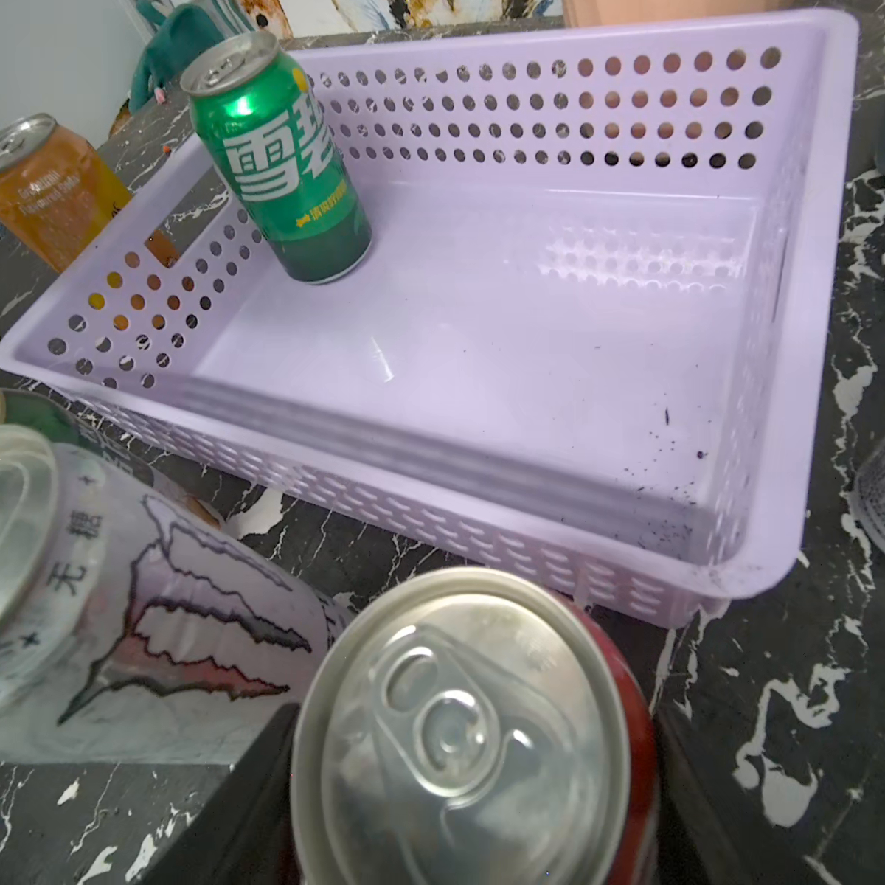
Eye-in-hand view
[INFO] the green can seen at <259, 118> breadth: 6.3 cm
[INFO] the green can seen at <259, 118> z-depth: 25.1 cm
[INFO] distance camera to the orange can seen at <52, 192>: 27.4 cm
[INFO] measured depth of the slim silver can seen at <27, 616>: 8.3 cm
